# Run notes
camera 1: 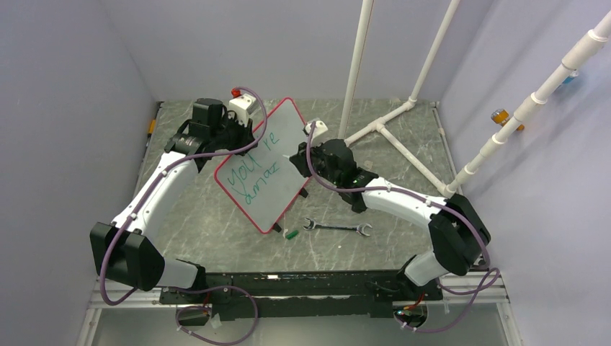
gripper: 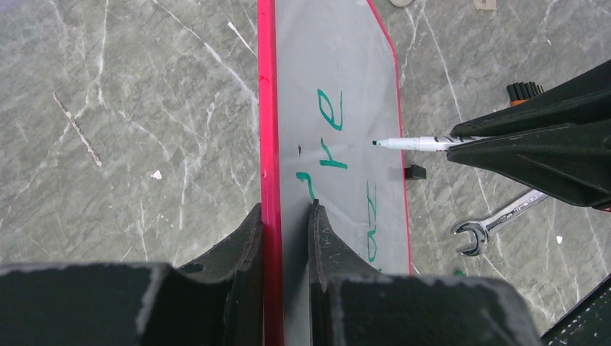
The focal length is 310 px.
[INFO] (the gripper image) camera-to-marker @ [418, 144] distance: 20.6 cm
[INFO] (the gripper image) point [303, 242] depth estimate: 13.1 cm
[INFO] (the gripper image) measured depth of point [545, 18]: 42.2 cm
